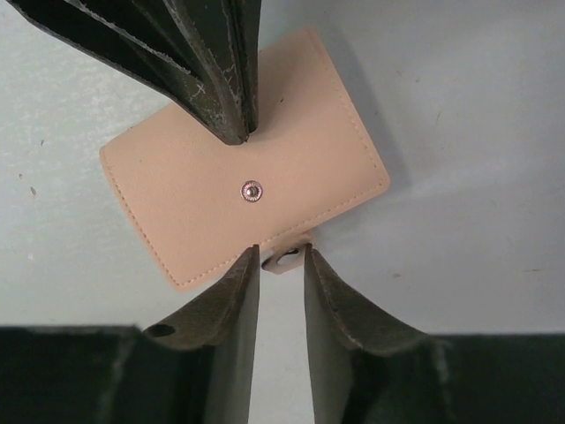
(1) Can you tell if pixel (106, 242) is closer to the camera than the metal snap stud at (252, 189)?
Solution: no
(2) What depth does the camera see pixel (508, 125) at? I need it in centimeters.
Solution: approx. 16.9 centimeters
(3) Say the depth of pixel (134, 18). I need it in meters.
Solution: approx. 0.102 meters
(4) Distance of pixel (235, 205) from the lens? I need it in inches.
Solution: approx. 6.2 inches
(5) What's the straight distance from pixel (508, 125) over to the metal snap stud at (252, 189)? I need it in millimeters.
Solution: approx. 118 millimeters
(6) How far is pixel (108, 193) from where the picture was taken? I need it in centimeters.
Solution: approx. 18.5 centimeters
